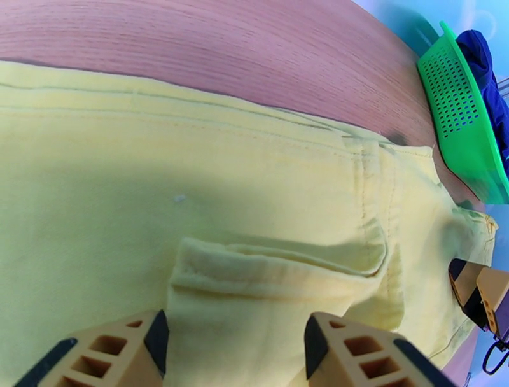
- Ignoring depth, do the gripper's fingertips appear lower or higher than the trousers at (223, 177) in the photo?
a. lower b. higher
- a
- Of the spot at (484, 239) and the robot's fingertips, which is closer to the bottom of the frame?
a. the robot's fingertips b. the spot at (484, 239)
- a
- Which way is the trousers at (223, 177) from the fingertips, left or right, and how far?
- Left 0.4 inches.
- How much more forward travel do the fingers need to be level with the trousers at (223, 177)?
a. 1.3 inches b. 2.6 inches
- b
